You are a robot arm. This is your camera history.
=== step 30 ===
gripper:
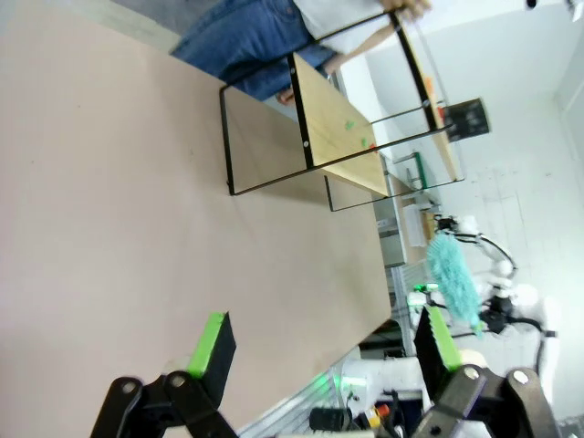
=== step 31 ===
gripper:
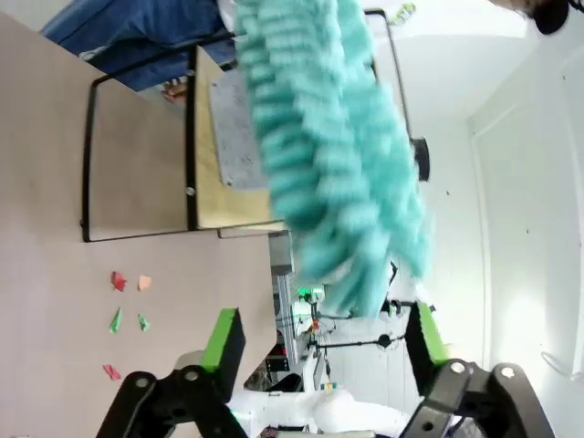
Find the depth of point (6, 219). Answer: ~227 mm
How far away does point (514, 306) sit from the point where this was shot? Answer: ~2510 mm
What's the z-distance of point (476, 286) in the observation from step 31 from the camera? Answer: ~3146 mm
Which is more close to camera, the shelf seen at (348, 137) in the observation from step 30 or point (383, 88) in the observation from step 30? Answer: the shelf seen at (348, 137) in the observation from step 30
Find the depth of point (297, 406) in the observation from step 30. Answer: ~798 mm
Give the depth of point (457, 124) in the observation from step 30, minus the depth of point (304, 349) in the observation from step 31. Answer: -1643 mm
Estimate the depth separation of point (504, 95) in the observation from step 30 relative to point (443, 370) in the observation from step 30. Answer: ~2497 mm
